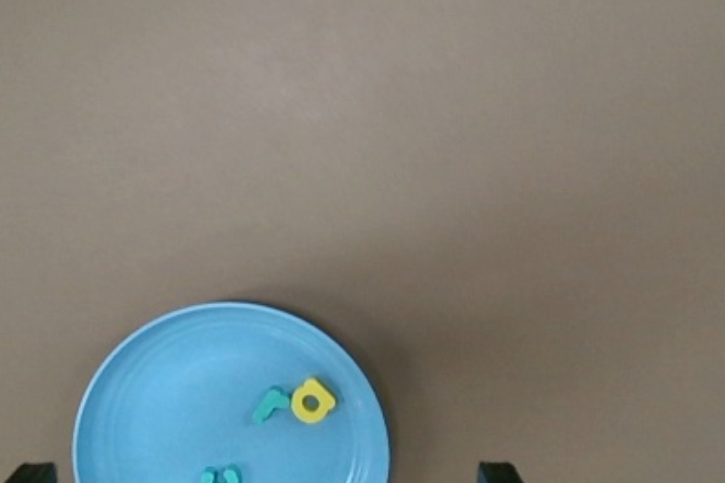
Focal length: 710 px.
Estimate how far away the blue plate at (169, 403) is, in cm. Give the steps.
True size: about 19.7 cm
Edge pixels: (74, 456), (389, 456)
Size in the image = 389 - 74 = 315 px
Depth = focal length * true size / size in the image = 710 * 19.7 / 315 = 44.4 cm
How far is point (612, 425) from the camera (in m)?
0.459
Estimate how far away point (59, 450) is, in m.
0.466
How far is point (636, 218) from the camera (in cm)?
45.0
